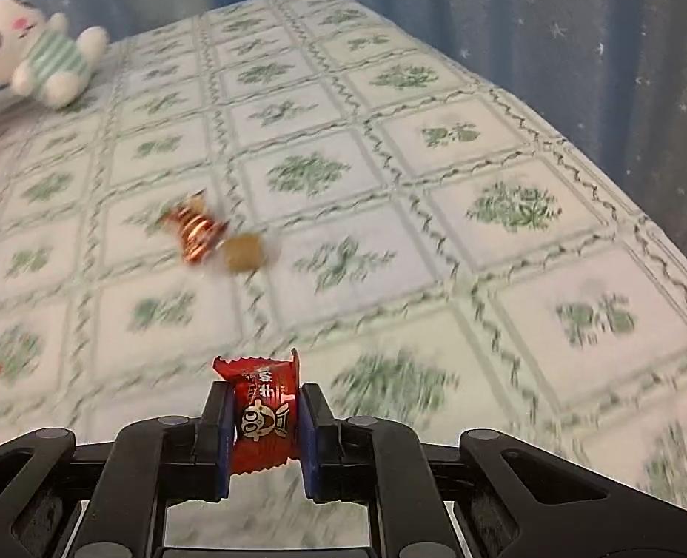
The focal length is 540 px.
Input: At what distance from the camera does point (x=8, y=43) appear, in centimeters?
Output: 45.5 centimeters from the camera.
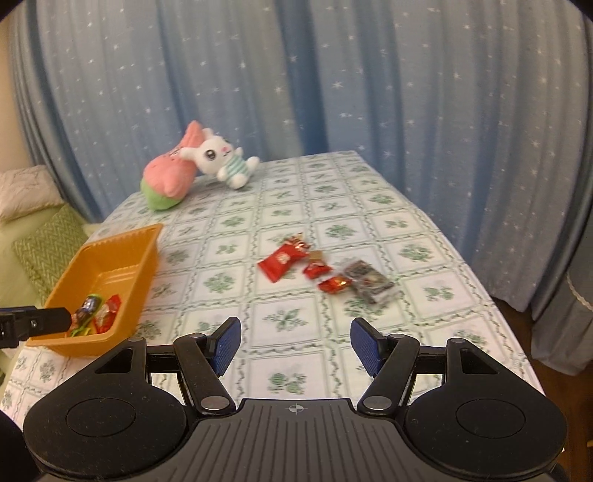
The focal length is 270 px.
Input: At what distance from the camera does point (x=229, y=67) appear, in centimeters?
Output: 75.5 centimeters from the camera.
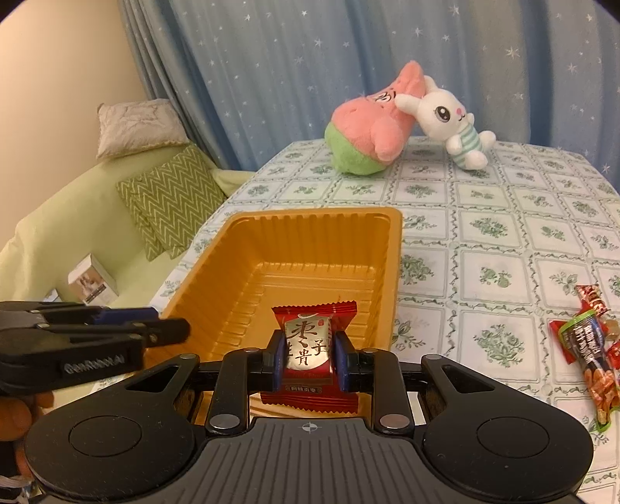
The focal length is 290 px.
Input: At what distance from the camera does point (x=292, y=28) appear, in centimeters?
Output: 67.0 centimeters from the camera.
